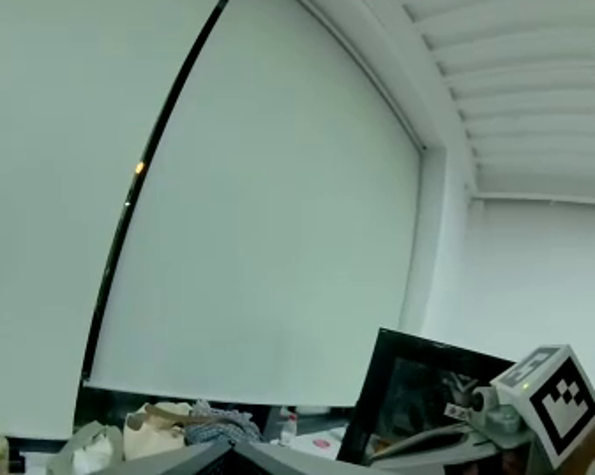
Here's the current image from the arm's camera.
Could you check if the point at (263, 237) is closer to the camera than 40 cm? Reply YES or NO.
NO
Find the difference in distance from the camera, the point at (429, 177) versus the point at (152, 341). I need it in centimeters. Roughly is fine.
136
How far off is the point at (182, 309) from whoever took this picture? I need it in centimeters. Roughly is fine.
79
